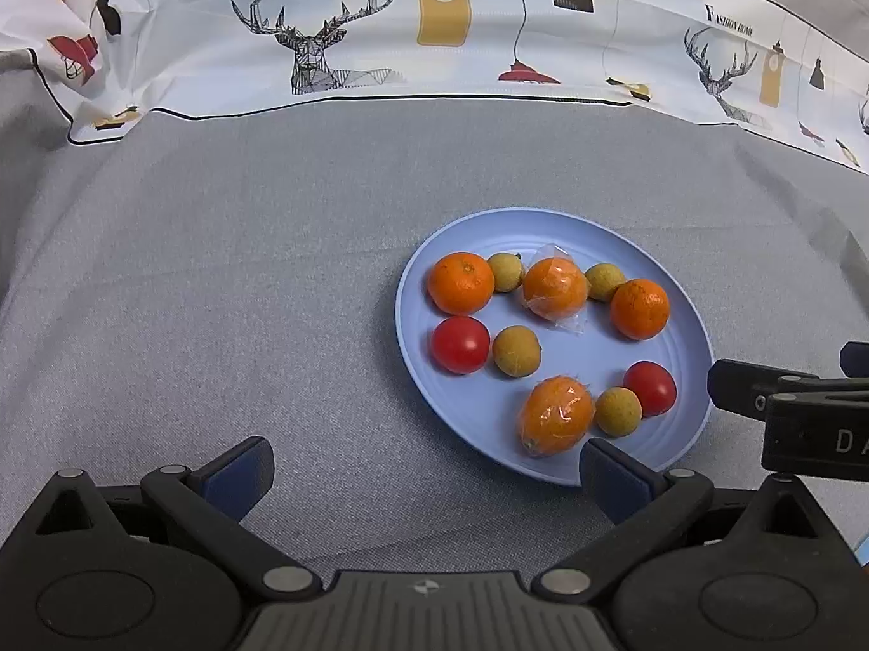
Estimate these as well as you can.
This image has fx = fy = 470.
Turn this picture upside down. Is the yellow-green round fruit at (617,412) then on the right or left of the red tomato at (461,342)?
=> Left
If the red tomato at (461,342) slides right in the image, does the sideways gap between it and the yellow-green round fruit at (617,412) get smaller?
=> Yes
